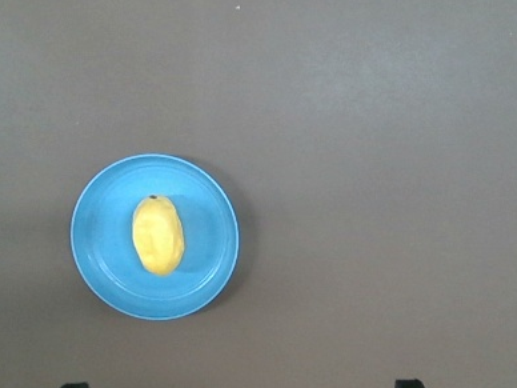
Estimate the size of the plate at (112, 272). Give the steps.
Actual size: about 19.6 cm
Edges: (71, 236), (237, 236)
Apparent size = 237 - 71 = 166 px
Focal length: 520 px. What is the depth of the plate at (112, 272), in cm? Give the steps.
Depth = focal length * actual size / apparent size = 520 * 19.6 / 166 = 61.4 cm
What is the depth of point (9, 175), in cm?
61.5
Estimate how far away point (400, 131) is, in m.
0.600
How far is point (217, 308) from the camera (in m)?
0.634
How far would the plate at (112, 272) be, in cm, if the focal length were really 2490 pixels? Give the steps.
Depth = focal length * actual size / apparent size = 2490 * 19.6 / 166 = 294.0 cm
